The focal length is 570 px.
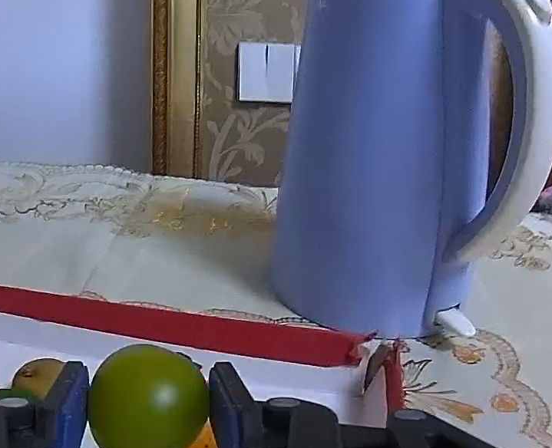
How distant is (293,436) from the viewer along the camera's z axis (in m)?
0.086

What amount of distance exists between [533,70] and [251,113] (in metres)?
0.658

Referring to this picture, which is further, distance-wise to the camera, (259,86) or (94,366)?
(259,86)

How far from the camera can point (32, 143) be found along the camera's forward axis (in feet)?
3.038

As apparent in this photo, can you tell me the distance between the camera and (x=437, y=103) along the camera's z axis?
321 millimetres

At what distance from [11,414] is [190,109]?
805mm

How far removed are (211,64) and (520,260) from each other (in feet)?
1.823

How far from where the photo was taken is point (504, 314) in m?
0.405

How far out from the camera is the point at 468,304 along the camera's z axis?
41.4 centimetres

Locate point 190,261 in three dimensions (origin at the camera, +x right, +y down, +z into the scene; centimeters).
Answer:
(-6.6, 2.9, 44.1)

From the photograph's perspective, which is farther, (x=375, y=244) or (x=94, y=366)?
(x=375, y=244)

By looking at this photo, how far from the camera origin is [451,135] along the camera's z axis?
0.326 meters

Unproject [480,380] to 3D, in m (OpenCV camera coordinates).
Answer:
(0.127, 0.091, 0.324)

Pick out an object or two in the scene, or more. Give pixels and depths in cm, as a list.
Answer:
- green fruit [148,404]: 12.2 cm
- blue electric kettle [384,143]: 33.0 cm

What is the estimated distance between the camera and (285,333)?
11.53 inches

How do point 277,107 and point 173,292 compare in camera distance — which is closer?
point 173,292

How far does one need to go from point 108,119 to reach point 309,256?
0.676 m

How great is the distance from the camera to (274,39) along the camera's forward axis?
33.93 inches
